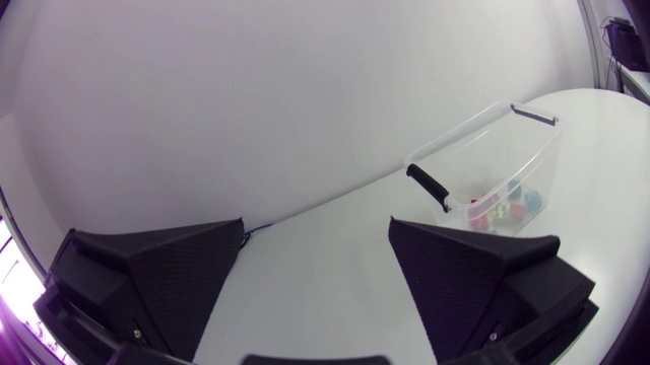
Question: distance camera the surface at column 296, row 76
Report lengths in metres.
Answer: About 0.578 metres.

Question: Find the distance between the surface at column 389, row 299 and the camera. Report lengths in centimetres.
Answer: About 34.2 centimetres.

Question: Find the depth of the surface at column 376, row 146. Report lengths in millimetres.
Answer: About 660 millimetres.

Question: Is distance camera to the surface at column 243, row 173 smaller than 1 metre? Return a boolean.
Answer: True

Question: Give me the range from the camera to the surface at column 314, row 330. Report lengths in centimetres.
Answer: About 35.4 centimetres.

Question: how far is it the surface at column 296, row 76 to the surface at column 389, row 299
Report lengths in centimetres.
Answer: About 55.9 centimetres.

